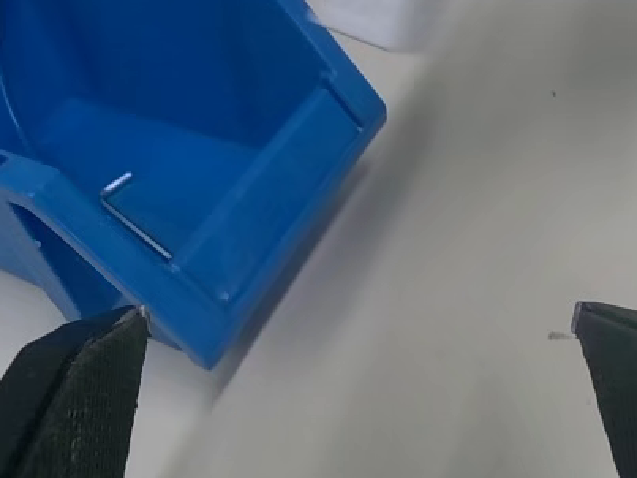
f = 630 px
- the surface at <242, 244> distance to camera: 0.18 meters
- distance from camera to the surface at <258, 436>: 0.18 meters
- camera-to-surface at <410, 462> distance: 0.17 meters
- depth at the surface at <19, 132>: 0.27 meters
- sensor-to-surface at <255, 100> distance: 0.25 meters
- 3D distance between the surface at <258, 436> and the surface at <255, 100>: 0.13 meters
